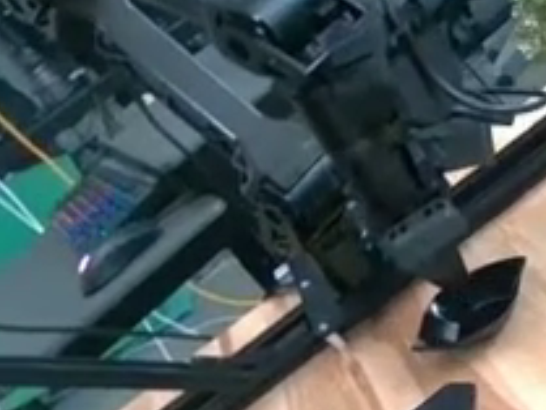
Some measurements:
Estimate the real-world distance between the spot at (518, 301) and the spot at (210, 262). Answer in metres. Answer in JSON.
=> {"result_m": 0.589}
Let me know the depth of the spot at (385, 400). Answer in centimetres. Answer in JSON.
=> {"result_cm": 65.1}
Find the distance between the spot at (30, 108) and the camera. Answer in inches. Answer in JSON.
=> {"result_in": 149.1}
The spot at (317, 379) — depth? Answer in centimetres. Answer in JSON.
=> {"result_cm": 75.0}
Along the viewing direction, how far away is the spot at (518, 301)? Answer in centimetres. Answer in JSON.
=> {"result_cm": 63.6}
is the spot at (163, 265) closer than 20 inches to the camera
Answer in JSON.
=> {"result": false}
